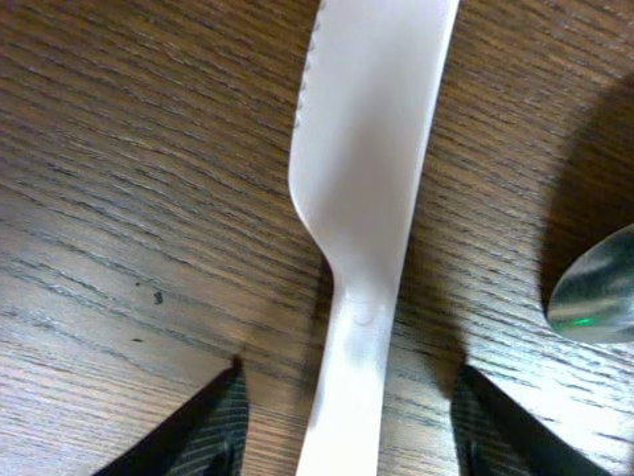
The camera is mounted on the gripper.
Input: Checking: how far is pixel column 48, row 110 from my camera right now?
A) 0.078 m
B) 0.040 m
Output: A) 0.078 m
Input: What distance is pixel column 502, row 101 from the camera at?
A) 0.071 m
B) 0.045 m
C) 0.028 m
Output: A) 0.071 m
Input: Give the depth of pixel column 411, row 185 relative to the camera.
A) 0.007 m
B) 0.077 m
C) 0.016 m
D) 0.035 m
Output: B) 0.077 m
Input: How far does the camera sit from the white plastic knife located at column 365, row 172?
A) 0.162 m
B) 0.076 m
Output: B) 0.076 m
Input: Camera-to-pixel column 107, row 183 range?
A) 0.082 m
B) 0.150 m
Output: A) 0.082 m
Input: Checking: how far is pixel column 455, row 333 from my camera right now?
A) 0.055 m
B) 0.021 m
C) 0.090 m
D) 0.034 m
Output: C) 0.090 m
Input: From the camera, how far is pixel column 555, row 90?
A) 0.069 m
B) 0.043 m
C) 0.026 m
D) 0.113 m
Output: A) 0.069 m
